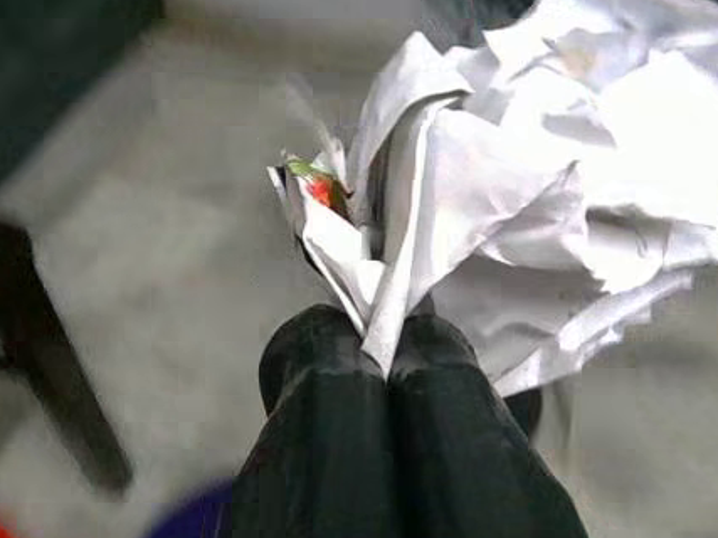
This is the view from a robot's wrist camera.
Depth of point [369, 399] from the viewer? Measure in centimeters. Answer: roughly 7.0 centimeters
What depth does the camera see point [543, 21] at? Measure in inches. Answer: roughly 5.2 inches
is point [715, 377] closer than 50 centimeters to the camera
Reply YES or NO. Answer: NO
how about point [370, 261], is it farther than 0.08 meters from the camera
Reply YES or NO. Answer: YES
